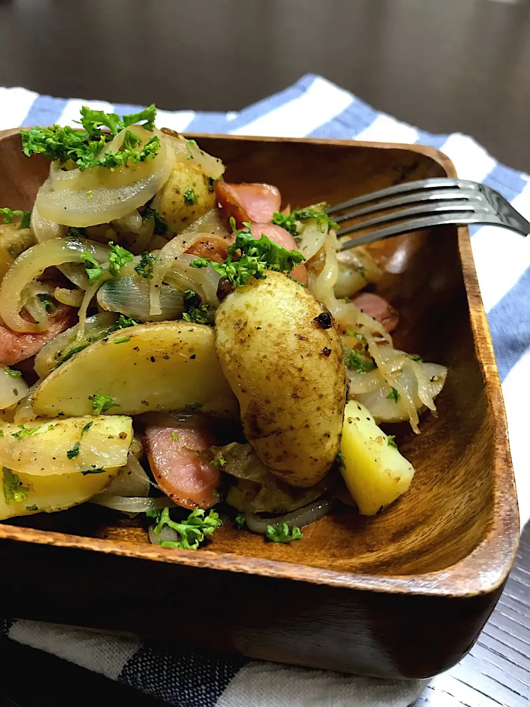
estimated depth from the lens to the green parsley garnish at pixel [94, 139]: 31 centimeters.
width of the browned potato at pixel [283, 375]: 3 centimeters.
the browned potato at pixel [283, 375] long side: 6 centimeters.
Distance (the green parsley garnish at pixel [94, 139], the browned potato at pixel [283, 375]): 11 centimeters.
